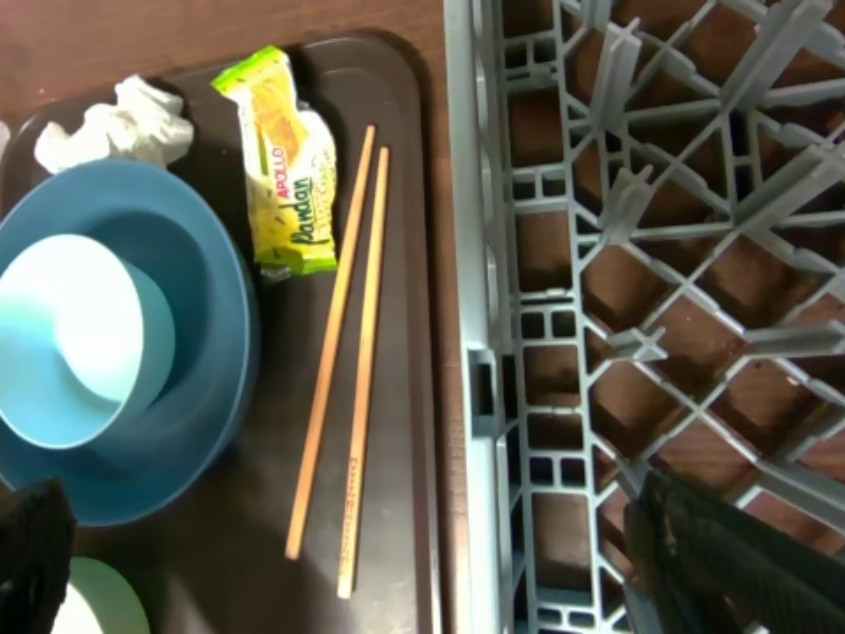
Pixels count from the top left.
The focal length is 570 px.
the black tray at (x=199, y=560) L-R distance from jaws (inches)	left 3.3
tool tip to the large dark-blue plate at (x=118, y=201) (inches)	11.8
gripper-frame up/down to the black tray at (x=199, y=560) (inches)	down 7.7
end effector to the black tray at (x=199, y=560) axial (inches)	6.7
